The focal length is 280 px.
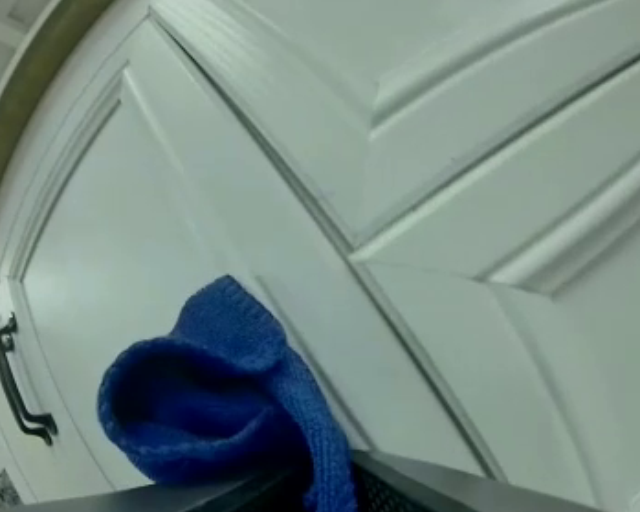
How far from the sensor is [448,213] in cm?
9.0

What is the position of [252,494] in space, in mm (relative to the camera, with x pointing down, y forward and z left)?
(67, 61, 21)

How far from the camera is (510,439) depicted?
74 millimetres

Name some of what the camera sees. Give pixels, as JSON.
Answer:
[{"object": "blue knitted cloth", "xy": [213, 395]}]

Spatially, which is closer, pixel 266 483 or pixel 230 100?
pixel 266 483

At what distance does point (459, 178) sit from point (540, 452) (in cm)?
10.6

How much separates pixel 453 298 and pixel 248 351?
0.246ft

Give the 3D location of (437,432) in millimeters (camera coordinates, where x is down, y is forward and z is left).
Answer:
(63, 83, -43)

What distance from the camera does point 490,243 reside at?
85mm

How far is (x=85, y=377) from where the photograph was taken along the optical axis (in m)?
0.14

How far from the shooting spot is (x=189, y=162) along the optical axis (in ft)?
0.41

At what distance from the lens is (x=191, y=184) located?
0.12 metres

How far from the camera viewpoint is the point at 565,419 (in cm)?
6.9

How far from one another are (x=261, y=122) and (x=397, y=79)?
0.06 meters

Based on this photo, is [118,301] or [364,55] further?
[118,301]

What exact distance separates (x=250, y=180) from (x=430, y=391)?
0.354 feet

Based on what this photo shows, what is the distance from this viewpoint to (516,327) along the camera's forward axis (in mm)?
79
